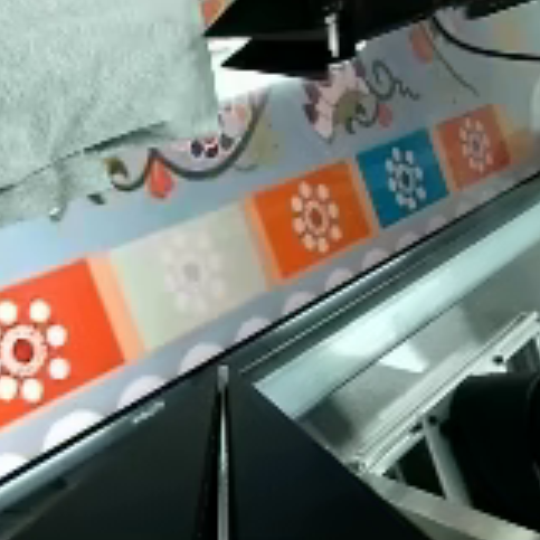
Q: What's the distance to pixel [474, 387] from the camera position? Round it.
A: About 72 cm.
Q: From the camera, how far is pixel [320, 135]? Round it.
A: The camera is 72 cm from pixel [320, 135].
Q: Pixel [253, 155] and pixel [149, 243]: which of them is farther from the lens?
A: Pixel [253, 155] is the more distant one.
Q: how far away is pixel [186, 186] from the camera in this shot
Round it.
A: Looks like 60 cm.
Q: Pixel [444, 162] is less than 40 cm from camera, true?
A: No.
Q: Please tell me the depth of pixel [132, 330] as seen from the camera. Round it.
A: Around 54 cm.
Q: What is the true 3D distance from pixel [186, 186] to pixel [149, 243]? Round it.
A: It's about 6 cm.
